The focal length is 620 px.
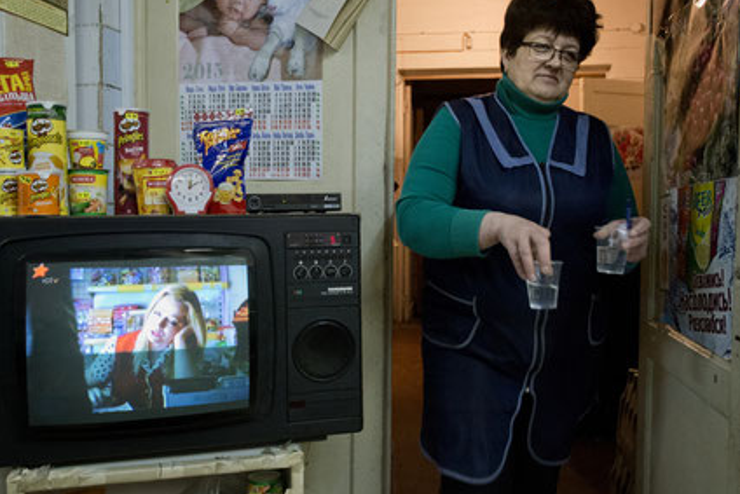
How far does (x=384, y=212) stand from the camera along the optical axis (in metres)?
1.67

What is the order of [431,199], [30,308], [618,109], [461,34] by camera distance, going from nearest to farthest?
[30,308]
[431,199]
[618,109]
[461,34]

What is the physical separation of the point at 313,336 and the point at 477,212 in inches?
15.4

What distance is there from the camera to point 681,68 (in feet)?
4.63

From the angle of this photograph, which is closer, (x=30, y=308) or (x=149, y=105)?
(x=30, y=308)

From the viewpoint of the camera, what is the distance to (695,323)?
4.31 ft

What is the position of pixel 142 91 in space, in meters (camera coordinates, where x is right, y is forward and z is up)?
(-0.63, 1.72, 0.43)

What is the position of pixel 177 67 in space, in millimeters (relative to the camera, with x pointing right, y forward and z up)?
(-531, 1694, 495)

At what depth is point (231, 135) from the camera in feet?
4.13

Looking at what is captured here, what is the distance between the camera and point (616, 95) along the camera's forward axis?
131 inches

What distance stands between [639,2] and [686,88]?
3681 mm

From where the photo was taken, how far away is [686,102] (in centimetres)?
138

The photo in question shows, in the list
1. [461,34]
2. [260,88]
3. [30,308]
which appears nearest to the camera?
[30,308]

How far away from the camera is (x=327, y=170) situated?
1677 mm

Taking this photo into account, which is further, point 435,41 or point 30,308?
point 435,41

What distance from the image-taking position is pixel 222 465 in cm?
110

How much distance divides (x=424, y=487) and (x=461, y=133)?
163cm

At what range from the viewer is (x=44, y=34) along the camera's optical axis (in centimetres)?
148

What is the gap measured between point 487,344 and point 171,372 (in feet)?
2.12

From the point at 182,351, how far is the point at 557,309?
0.79 meters

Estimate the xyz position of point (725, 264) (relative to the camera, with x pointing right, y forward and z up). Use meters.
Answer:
(0.67, 1.17, -0.03)

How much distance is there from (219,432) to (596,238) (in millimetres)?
864

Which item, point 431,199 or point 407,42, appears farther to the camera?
point 407,42
